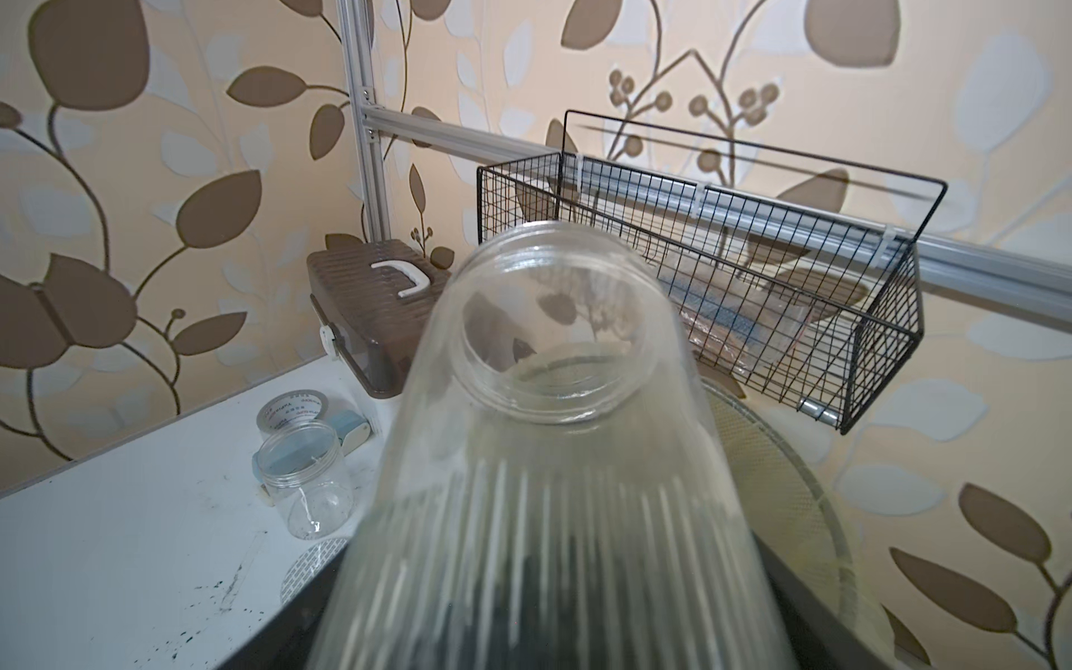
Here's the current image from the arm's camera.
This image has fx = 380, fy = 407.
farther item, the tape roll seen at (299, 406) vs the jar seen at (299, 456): the tape roll
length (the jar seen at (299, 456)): 14.3 centimeters
